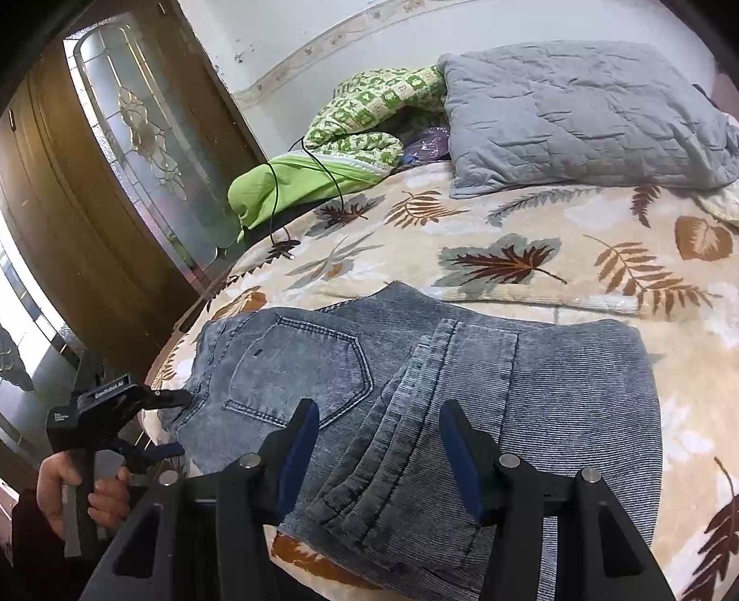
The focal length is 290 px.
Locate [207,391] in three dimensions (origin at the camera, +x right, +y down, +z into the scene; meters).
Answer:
(-0.170, 0.090, 0.256)

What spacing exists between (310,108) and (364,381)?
44.95 inches

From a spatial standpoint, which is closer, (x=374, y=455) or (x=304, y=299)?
(x=374, y=455)

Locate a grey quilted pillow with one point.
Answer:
[582,114]

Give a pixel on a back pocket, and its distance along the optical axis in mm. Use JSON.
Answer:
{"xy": [301, 368], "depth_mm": 247}

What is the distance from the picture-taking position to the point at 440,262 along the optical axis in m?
0.345

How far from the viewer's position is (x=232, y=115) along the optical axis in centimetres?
94.9

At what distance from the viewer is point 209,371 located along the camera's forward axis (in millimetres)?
278

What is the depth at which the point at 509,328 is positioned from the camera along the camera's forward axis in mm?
204

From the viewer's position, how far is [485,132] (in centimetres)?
41.1

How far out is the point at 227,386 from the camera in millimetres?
243

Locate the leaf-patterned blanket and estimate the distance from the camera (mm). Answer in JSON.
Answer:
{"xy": [512, 231], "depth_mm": 343}

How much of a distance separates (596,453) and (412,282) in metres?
0.263

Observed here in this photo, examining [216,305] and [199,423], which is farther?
[216,305]

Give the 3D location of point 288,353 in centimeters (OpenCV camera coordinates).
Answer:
(-7.6, 4.9, 26.0)

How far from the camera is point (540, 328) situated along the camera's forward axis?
0.633 ft

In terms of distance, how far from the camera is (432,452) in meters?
0.156

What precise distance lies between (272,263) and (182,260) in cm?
57.0

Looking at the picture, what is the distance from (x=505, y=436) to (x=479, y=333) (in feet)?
0.266

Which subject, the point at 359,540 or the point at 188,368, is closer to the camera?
the point at 359,540

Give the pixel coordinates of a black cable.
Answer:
(276,188)
